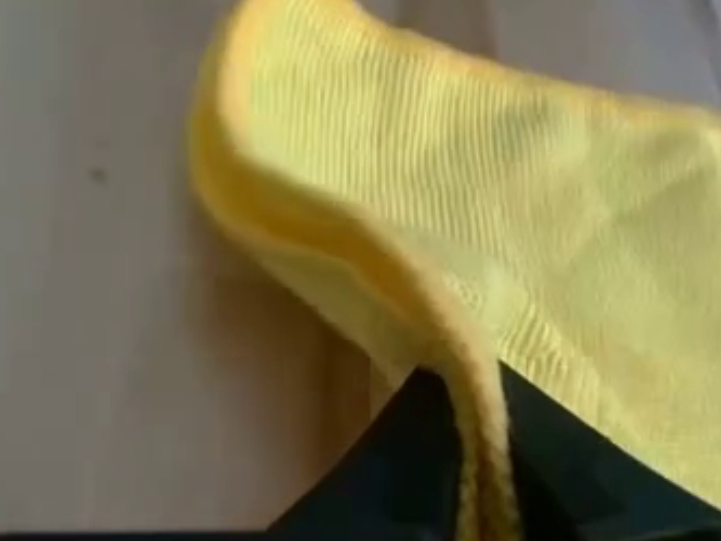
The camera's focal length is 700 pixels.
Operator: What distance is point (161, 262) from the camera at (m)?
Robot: approx. 0.131 m
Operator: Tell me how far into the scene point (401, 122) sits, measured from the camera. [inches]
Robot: approx. 6.4 in
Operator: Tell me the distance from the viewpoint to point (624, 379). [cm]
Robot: approx. 15.1 cm
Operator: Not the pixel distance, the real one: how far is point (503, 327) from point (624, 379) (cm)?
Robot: approx. 3.1 cm
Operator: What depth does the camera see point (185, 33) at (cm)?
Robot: approx. 15.7 cm
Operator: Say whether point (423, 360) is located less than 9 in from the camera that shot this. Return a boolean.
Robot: true
